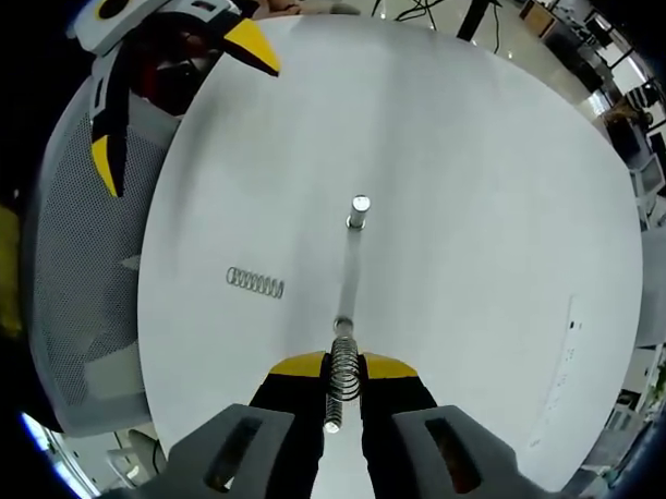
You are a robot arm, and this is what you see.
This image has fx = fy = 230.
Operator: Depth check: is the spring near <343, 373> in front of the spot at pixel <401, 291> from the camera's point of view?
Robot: yes
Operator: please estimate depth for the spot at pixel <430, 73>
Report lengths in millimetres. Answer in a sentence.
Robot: I'd estimate 228 millimetres.
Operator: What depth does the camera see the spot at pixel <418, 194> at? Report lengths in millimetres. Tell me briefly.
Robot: Maybe 207 millimetres.
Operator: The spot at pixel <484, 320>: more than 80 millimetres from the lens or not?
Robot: yes
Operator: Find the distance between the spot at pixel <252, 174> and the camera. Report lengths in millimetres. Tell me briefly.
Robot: Maybe 214 millimetres.
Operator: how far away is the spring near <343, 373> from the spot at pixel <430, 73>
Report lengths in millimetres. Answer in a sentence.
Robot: It comes to 351 millimetres.
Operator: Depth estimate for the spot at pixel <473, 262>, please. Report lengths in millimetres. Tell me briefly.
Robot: 198 millimetres or so.
